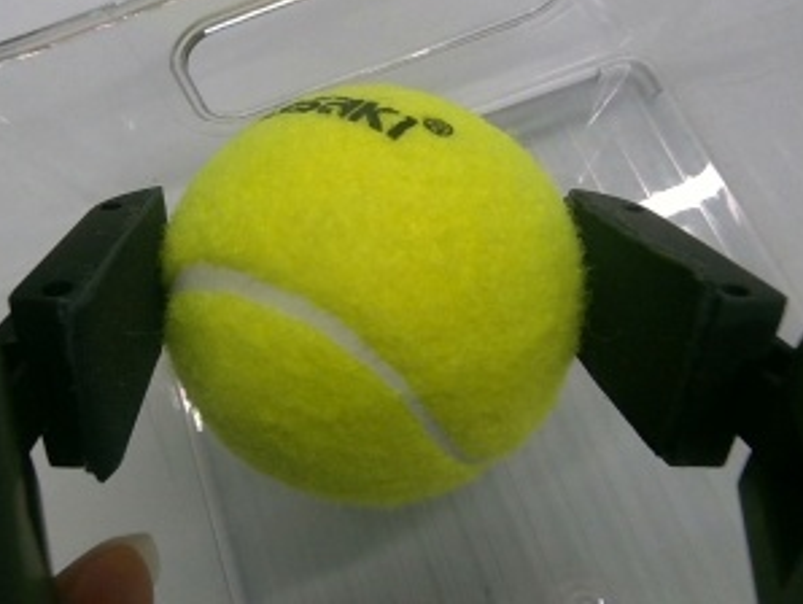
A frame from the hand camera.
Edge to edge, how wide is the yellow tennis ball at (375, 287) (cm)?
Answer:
Best guess: 7 cm.
